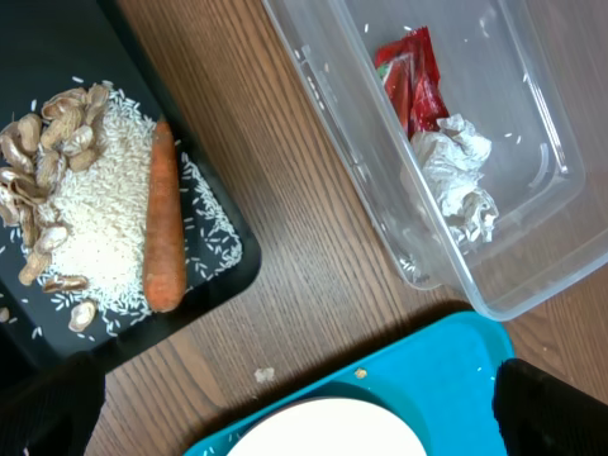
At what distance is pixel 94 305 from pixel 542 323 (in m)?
0.38

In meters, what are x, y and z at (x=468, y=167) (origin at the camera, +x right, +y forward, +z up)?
(0.107, 0.268, 0.039)

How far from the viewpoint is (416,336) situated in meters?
0.34

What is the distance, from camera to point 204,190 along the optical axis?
0.960 ft

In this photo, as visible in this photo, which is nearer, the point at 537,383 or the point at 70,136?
the point at 537,383

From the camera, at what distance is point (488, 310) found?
0.24 m

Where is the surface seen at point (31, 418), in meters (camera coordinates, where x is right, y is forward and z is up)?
(-0.047, 0.070, -0.033)

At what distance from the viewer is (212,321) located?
1.007ft

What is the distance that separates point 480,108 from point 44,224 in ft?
1.09

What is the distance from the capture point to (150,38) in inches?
10.80

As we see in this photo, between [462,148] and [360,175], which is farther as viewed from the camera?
[360,175]

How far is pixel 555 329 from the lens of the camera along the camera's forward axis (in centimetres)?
38.3

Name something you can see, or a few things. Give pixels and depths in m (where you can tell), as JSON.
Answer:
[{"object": "carrot", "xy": [158, 217], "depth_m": 0.268}, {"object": "napkin", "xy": [459, 177], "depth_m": 0.259}, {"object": "clear tub", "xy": [603, 190]}, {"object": "red wrapper", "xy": [413, 76], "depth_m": 0.291}]

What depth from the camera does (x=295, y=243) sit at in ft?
1.03

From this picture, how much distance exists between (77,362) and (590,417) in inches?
3.80

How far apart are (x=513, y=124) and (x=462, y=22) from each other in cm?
9.2

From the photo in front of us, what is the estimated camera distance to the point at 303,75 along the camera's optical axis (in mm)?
300

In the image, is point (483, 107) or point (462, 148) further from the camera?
point (483, 107)
